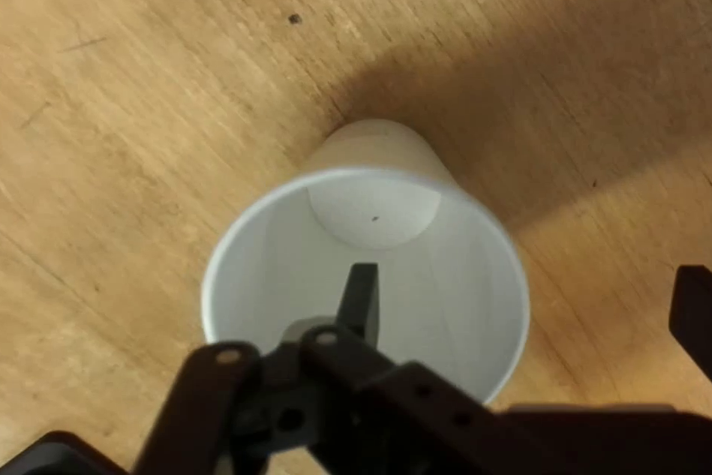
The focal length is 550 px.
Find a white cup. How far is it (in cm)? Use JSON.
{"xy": [399, 253], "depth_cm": 24.9}
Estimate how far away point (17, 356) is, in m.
0.27
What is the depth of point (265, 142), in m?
0.24
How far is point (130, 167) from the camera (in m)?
0.24
